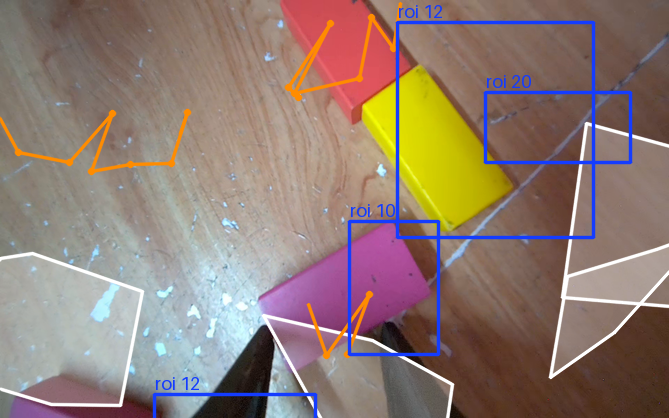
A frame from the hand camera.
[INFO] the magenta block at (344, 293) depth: 0.089 m.
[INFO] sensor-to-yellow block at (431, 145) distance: 0.094 m.
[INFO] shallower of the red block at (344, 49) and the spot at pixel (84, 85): The red block at (344, 49).
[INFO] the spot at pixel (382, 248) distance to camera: 0.090 m.
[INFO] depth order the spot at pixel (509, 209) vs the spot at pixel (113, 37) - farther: The spot at pixel (113, 37).
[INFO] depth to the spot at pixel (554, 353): 0.092 m.
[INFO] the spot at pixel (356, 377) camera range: 0.101 m.
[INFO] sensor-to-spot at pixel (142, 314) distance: 0.119 m.
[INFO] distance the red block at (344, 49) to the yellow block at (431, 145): 0.056 m.
